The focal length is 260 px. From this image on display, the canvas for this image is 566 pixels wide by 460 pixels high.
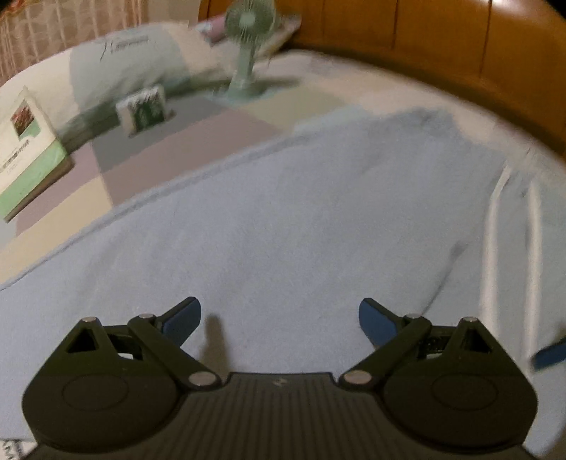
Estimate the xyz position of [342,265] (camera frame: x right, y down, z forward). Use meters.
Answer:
(0.043, 0.018, 0.183)

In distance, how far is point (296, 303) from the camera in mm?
167

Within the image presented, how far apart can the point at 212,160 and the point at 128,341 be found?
25.2 centimetres

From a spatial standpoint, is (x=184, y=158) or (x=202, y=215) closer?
(x=202, y=215)

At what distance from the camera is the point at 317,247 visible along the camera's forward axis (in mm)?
196

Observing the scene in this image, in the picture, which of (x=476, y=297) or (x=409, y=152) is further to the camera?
(x=409, y=152)

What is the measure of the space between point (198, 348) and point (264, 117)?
34.4 centimetres

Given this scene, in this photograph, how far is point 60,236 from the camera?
9.05 inches

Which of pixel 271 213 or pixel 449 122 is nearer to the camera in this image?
pixel 271 213

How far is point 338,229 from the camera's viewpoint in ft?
0.680

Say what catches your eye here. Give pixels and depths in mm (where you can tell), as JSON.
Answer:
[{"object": "pale blue garment", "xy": [283, 219], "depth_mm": 218}, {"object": "small box", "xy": [143, 109], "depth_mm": 360}, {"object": "book", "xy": [25, 155]}, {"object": "green desk fan", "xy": [247, 42], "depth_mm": 383}, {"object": "wooden headboard", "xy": [460, 46], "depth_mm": 407}, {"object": "pillow", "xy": [134, 59], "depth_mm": 392}]

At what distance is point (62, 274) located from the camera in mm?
194

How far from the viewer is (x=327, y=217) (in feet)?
0.711

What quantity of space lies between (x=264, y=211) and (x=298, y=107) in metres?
0.265

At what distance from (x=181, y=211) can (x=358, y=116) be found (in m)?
0.303

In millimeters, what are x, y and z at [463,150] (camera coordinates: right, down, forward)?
(252, -125, 287)

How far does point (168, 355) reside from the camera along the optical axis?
0.226 ft

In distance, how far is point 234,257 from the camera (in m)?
0.196
